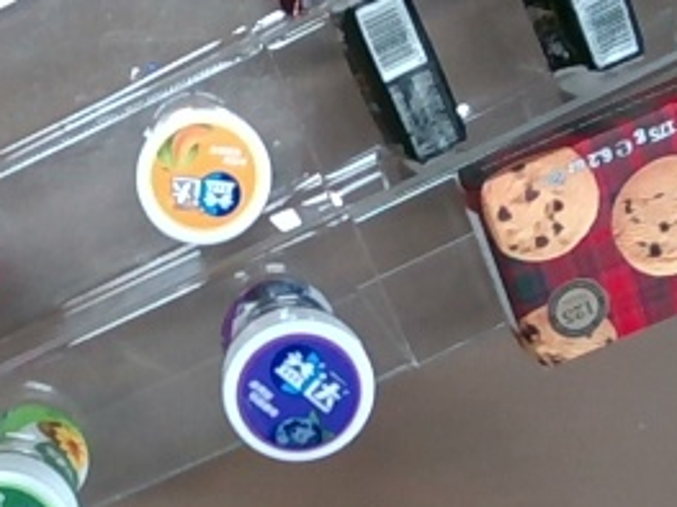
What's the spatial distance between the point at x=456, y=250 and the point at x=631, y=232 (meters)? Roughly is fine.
Somewhere around 0.10 m.

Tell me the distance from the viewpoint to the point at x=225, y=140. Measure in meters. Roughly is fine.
Roughly 0.38 m.

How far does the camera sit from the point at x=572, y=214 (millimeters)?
Looks like 435 mm.

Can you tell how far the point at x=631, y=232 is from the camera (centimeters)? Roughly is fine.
The point at x=631, y=232 sits about 44 cm away.

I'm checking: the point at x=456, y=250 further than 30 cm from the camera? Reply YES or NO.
YES

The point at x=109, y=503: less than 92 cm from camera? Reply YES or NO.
YES

